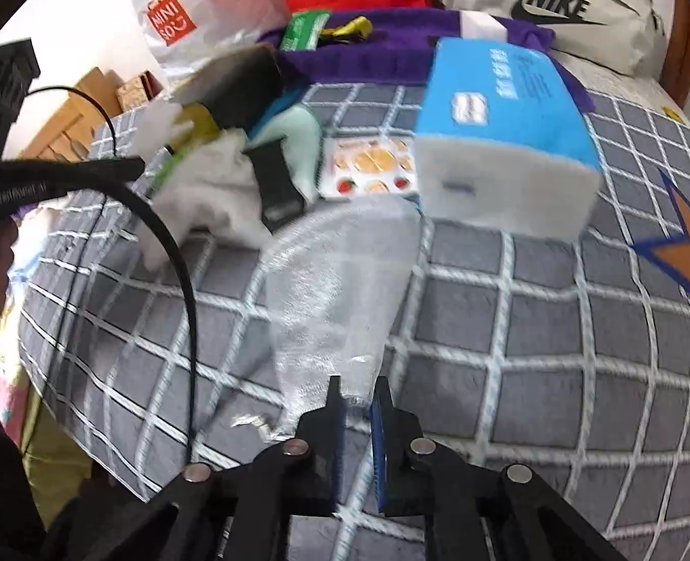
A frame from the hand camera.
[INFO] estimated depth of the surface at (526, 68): 13.4 cm
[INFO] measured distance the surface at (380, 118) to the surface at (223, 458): 24.9 cm
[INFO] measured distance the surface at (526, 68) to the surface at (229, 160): 19.9 cm
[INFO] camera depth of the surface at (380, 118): 22.3 cm
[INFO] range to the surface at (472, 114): 11.7 cm
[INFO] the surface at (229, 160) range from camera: 18.8 cm
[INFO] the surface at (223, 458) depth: 12.5 cm
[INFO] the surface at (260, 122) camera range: 25.7 cm
